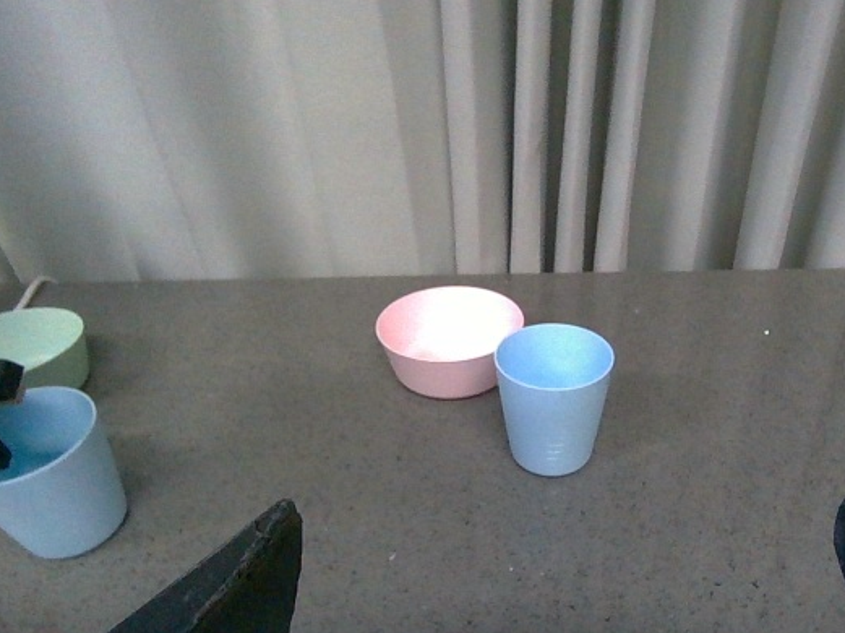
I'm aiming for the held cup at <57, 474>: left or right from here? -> Left, I think.
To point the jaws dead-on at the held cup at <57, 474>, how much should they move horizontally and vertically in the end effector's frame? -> It's 26.9 cm left and 16.5 cm down in the gripper's frame.
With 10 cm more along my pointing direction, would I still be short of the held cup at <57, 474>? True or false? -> True.
